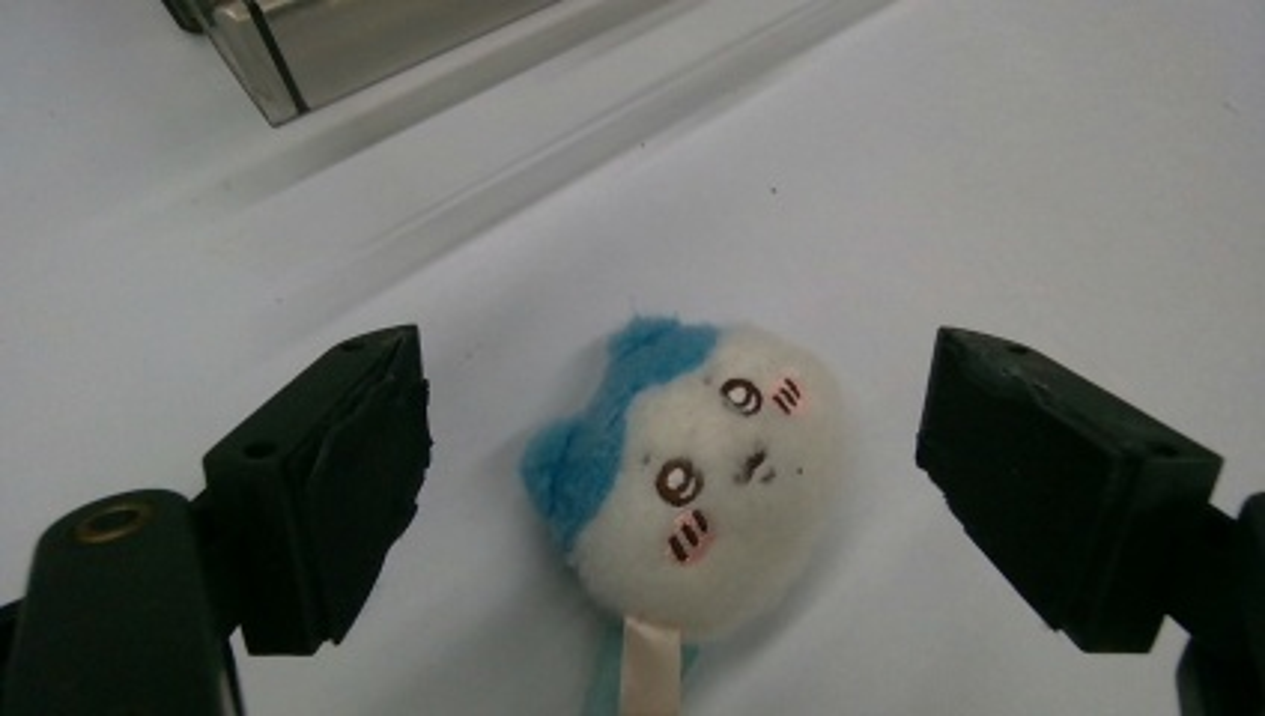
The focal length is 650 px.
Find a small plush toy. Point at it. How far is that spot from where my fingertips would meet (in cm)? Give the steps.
Where the fingertips would meet: pixel (690, 369), depth ≈ 11.2 cm
Small plush toy: pixel (681, 481), depth ≈ 11.7 cm
Forward = object depth - fingertip depth = 11.7 - 11.2 = 0.5 cm
Right of the fingertips ≈ -0.1 cm
Down from the fingertips ≈ 2.0 cm
Straight-line distance = √(forward² + right² + down²) = √(0.5² + (-0.1)² + 2.0²) = 2.1 cm
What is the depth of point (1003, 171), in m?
0.195
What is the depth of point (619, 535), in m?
0.116
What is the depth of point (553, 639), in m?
0.134
